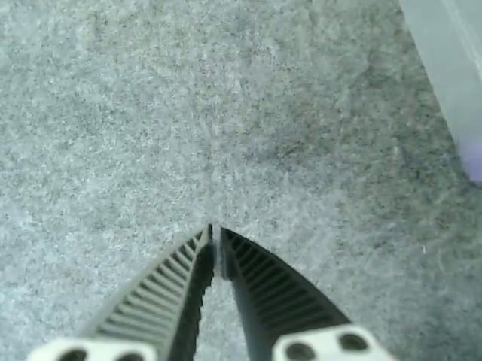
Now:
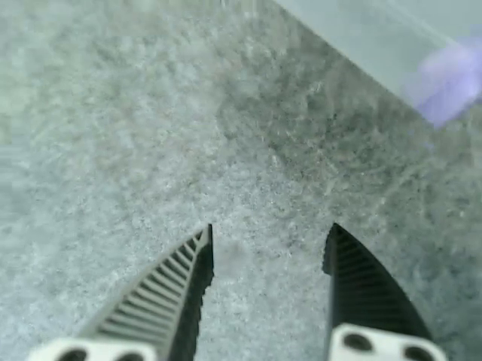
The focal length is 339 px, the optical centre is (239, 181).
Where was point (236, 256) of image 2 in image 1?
[313, 242]
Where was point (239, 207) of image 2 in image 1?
[335, 192]
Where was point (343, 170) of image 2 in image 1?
[461, 183]
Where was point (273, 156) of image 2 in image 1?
[391, 148]
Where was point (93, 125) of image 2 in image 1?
[200, 57]
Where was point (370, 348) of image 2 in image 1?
on the gripper
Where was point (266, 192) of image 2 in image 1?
[369, 184]
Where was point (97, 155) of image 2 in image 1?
[195, 93]
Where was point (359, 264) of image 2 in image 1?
on the gripper
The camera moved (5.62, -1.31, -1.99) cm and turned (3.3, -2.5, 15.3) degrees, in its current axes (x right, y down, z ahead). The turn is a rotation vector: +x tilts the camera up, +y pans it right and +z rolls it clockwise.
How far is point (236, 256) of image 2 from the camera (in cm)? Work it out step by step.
Match in image 1: (313, 242)
Lens distortion: small
Without the rotation = (313, 242) rotated by (-3.3, 2.5, -15.3) degrees = (346, 239)
Parallax in x = 346 − 236 = 110 px
Pixels from centre = 346 − 239 = 107 px
Depth = (focal length × move right − pixels from centre × move ahead) ÷ parallax = (339 × 5.62 − 107 × (-1.99)) ÷ 110 = (1905.18 − (-212.93)) ÷ 110 = 2118.11 ÷ 110 = 19.3 cm
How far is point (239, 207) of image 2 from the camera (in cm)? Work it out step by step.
Match in image 1: (335, 192)
Lens distortion: small
Without the rotation = (335, 192) rotated by (-3.3, 2.5, -15.3) degrees = (353, 184)
Parallax in x = 353 − 239 = 114 px
Pixels from centre = 353 − 239 = 114 px
Depth = (focal length × move right − pixels from centre × move ahead) ÷ parallax = (339 × 5.62 − 114 × (-1.99)) ÷ 114 = (1905.18 − (-226.86)) ÷ 114 = 2132.04 ÷ 114 = 18.7 cm
